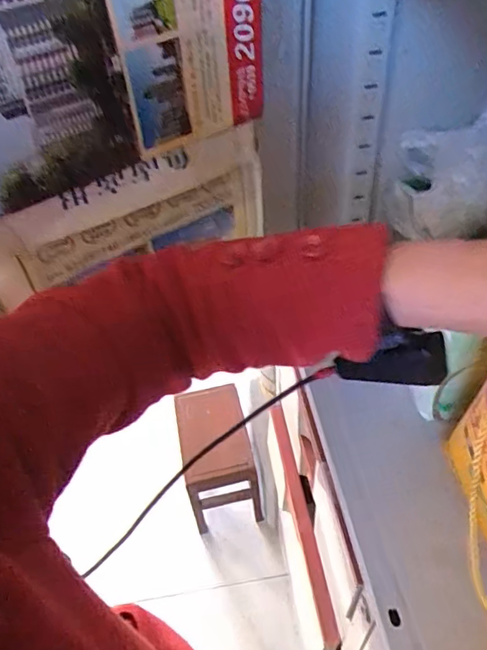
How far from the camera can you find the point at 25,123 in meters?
0.36

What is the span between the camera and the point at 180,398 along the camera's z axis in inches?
57.47

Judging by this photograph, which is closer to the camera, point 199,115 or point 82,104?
point 82,104

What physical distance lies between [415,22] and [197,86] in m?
0.26

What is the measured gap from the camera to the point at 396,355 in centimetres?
31.7

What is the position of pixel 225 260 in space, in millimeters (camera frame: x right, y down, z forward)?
(-12, -41, 314)

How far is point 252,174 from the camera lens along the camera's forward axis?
528 millimetres

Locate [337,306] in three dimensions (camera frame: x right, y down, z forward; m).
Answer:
(0.058, -0.012, 0.307)

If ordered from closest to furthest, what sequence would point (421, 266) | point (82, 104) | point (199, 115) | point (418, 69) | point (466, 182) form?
1. point (421, 266)
2. point (82, 104)
3. point (199, 115)
4. point (466, 182)
5. point (418, 69)

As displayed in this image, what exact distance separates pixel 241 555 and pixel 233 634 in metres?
0.20

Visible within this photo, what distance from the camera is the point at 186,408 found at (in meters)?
1.44

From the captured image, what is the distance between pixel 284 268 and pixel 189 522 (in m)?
1.34

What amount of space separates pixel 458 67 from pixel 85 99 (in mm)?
425

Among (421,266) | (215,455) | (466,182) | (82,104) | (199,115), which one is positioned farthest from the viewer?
(215,455)

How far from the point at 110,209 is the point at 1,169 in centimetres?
9.9

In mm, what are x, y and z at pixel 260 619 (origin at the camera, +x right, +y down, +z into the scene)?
(46, 789, 1323)

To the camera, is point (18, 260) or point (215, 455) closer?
point (18, 260)

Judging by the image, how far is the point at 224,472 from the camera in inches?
50.41

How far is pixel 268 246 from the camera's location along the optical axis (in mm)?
308

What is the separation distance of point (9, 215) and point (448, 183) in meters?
0.42

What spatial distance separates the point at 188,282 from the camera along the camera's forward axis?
31.8cm

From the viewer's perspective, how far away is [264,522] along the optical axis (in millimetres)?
1449
